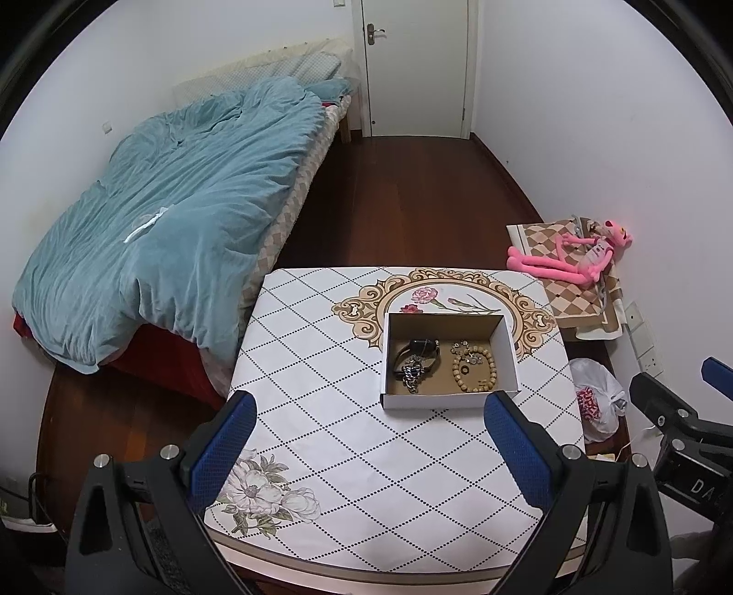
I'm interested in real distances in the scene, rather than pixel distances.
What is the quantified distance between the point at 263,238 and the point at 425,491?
1.972 feet

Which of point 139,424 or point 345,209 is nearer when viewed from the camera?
point 139,424

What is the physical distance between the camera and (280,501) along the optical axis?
313 mm

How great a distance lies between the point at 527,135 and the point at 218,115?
6.155 feet

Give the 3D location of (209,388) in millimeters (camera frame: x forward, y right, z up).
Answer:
(541, -358, -174)

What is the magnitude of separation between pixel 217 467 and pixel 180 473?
1.6 centimetres

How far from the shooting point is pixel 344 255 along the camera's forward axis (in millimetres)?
1255

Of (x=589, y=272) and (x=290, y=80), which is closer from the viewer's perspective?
(x=589, y=272)

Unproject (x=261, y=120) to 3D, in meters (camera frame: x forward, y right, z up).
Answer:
(0.953, -0.466, 0.833)

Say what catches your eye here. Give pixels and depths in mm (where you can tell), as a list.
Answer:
- metal chain bracelet (415, 362)
- blue-green quilt (174, 220): 422 mm

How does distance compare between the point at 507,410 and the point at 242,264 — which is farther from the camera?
the point at 242,264

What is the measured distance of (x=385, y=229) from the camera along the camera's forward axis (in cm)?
135.2

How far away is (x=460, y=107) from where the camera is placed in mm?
1845

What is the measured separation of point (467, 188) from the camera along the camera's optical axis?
1579mm

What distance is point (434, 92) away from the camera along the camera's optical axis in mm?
1755

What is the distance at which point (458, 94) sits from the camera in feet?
5.708

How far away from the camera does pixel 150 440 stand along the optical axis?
770mm

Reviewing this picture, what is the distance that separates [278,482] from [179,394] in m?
0.840
